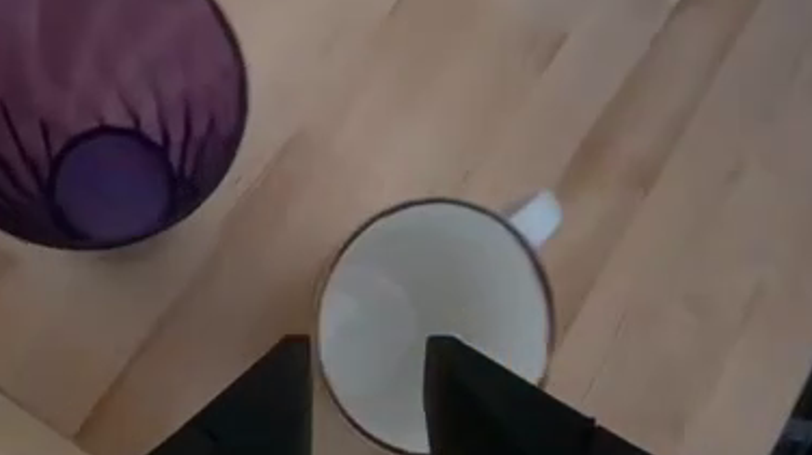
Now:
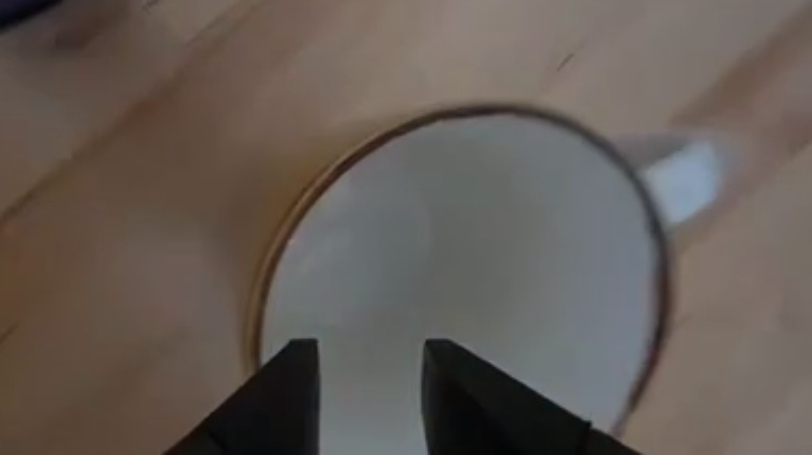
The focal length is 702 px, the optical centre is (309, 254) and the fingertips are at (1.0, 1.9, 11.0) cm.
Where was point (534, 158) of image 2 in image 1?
[451, 231]
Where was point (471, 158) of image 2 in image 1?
[415, 240]
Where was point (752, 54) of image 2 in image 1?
[591, 134]
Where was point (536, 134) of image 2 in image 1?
[437, 215]
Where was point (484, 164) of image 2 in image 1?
[424, 243]
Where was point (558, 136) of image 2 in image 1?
[456, 211]
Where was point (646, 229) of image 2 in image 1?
[525, 258]
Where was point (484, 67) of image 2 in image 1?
[412, 189]
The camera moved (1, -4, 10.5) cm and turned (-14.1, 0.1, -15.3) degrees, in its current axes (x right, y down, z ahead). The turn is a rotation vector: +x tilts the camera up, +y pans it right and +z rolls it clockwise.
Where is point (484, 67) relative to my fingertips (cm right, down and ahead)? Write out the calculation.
Same point in image 1: (412, 189)
Lens distortion: small, but the shift is too small to rely on once the turn is undone
Depth by eye ≈ 25.2 cm
Right of the camera = (x - centre x) * depth / focal length = (484 - 309) * 25.2 / 702 = 6.3 cm
Down from the camera = (y - centre y) * depth / focal length = (67 - 254) * 25.2 / 702 = -6.7 cm
From the fingertips = (right, down, depth) - fingertips = (6.3, -6.7, 25.2) - (1.0, 1.9, 11.0) = (5.3, -8.6, 14.2) cm
If I closed now, would that point be between the fingertips? no
